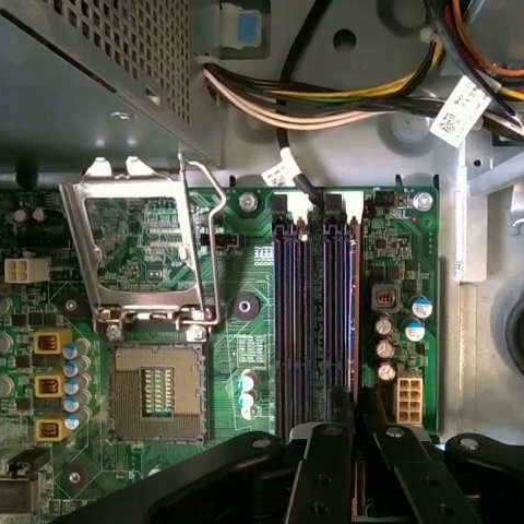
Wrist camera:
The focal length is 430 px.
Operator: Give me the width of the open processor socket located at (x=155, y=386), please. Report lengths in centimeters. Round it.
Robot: About 4 cm.
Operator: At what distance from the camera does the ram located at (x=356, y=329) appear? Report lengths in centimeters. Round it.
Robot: About 17 cm.
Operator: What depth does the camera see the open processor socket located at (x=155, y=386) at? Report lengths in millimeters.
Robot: About 182 mm.
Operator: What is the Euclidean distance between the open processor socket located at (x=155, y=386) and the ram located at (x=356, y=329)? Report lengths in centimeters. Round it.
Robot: About 9 cm.
